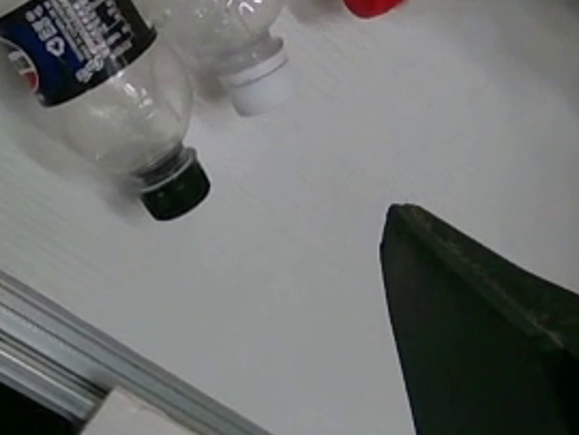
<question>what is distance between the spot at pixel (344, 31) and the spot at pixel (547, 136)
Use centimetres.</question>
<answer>~13.1 cm.</answer>
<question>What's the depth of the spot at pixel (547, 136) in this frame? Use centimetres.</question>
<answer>~46.2 cm.</answer>
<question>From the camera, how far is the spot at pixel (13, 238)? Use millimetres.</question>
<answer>~369 mm.</answer>
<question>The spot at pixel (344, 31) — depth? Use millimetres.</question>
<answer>~404 mm.</answer>
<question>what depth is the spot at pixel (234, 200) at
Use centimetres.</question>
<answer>~40.5 cm.</answer>
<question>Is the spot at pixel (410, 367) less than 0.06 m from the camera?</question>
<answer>No.</answer>
